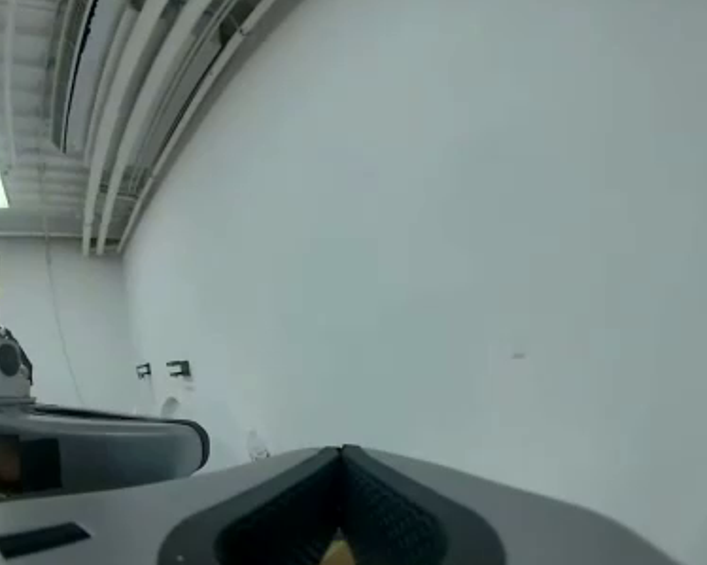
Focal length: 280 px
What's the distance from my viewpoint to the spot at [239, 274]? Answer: It's 114.4 centimeters away.
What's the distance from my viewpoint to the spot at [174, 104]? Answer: It's 160.2 centimeters away.
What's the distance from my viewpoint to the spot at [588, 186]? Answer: It's 42.1 centimeters away.
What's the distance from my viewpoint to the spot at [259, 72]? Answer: It's 114.3 centimeters away.
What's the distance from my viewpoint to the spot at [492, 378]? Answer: It's 51.7 centimeters away.
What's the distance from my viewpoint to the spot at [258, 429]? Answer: It's 104.8 centimeters away.
